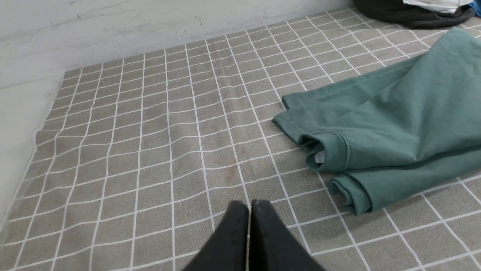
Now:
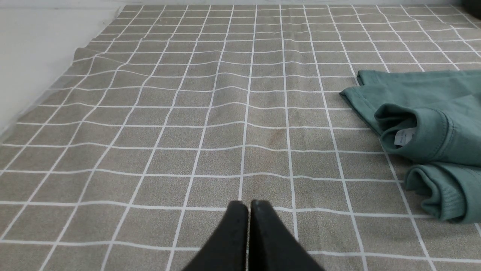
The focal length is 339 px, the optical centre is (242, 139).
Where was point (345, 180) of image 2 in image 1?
[289, 198]
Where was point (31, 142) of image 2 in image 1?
[28, 236]
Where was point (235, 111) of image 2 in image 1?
[193, 160]
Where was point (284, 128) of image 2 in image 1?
[235, 165]
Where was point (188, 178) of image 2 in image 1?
[170, 231]
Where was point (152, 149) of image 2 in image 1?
[133, 213]
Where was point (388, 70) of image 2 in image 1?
[306, 89]
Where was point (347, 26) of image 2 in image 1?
[266, 51]
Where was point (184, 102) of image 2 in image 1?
[148, 161]
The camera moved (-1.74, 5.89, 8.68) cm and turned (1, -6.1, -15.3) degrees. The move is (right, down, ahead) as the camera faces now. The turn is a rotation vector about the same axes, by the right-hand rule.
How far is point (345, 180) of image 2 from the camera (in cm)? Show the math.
In image 1: (289, 198)
Lens distortion: small
With the camera's turn undone = (289, 198) rotated by (-1, 6.1, 15.3) degrees = (308, 221)
Shift in y = 221 − 180 = 41 px
Pixels from centre = 221 − 139 = 82 px
Depth = (focal length × move down − pixels from centre × move ahead) / shift = (339 × 5.89 − 82 × 8.68) / 41 = (1996.71 − 711.76) / 41 = 1284.95 / 41 = 31.3 cm
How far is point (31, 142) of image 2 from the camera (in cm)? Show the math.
In image 1: (28, 236)
Lens distortion: small
With the camera's turn undone = (28, 236) rotated by (-1, 6.1, 15.3) degrees = (57, 184)
Shift in y = 184 − 142 = 42 px
Pixels from centre = 184 − 139 = 45 px
Depth = (focal length × move down − pixels from centre × move ahead) / shift = (339 × 5.89 − 45 × 8.68) / 42 = (1996.71 − 390.6) / 42 = 1606.11 / 42 = 38.2 cm
